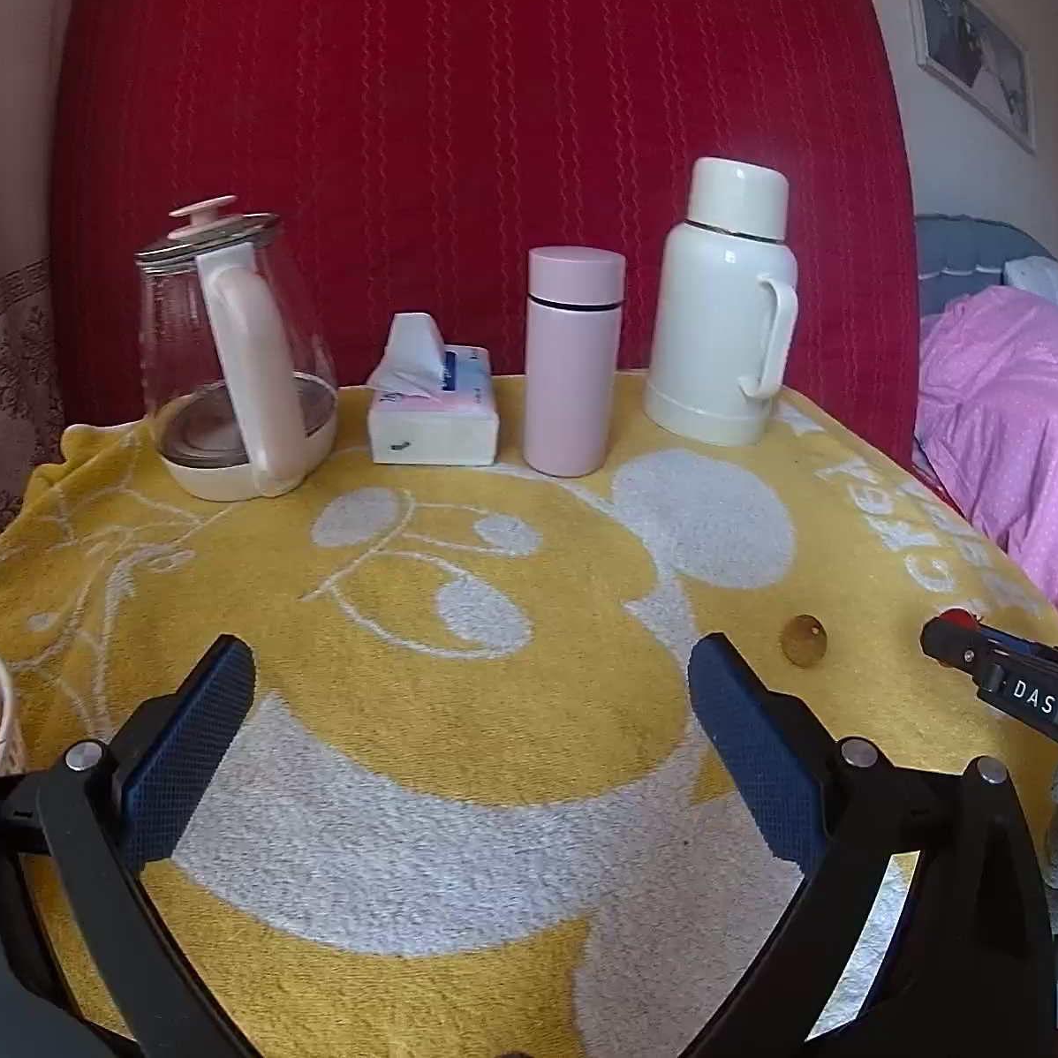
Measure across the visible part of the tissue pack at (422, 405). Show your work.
Real span ≈ 8.9 cm
Endpoints: (371, 405), (495, 405)
Span in the image = 495 - 371 = 124 px
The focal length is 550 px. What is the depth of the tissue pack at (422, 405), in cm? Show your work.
Distance from the camera = focal length · real span / span in the image = 550 · 8.9 / 124 = 39.5 cm
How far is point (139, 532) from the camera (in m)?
0.327
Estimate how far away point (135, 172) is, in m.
0.638
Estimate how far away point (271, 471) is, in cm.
32.2
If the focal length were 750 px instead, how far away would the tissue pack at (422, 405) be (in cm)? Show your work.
Distance from the camera = focal length · real span / span in the image = 750 · 8.9 / 124 = 53.8 cm
